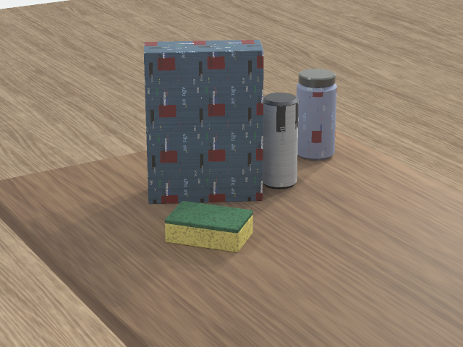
Question: What's farther from the viewpoint: the jar at (x=316, y=113) or the sponge at (x=209, y=226)? Reply in plain English.
Answer: The jar.

Question: The can at (x=280, y=140) or pixel (x=268, y=84), which one's closer? Reply in plain English.
Answer: The can at (x=280, y=140) is closer to the camera.

Question: How much distance separates the camera from pixel (x=205, y=260), in meters? Reply in plain English.
Answer: About 1.4 metres from the camera.

Question: Based on this photo, what's the distance between the sponge at (x=209, y=226) and the can at (x=280, y=140), in meters? Reply in plain English.
Answer: That's roughly 0.2 metres.

Question: The box at (x=204, y=121) — depth, in meters? Reply in plain English.
Answer: I'd say 1.6 metres.

Question: Is pixel (x=210, y=87) or pixel (x=378, y=332) the nearer one? Reply in plain English.
Answer: Pixel (x=378, y=332) is the nearer one.

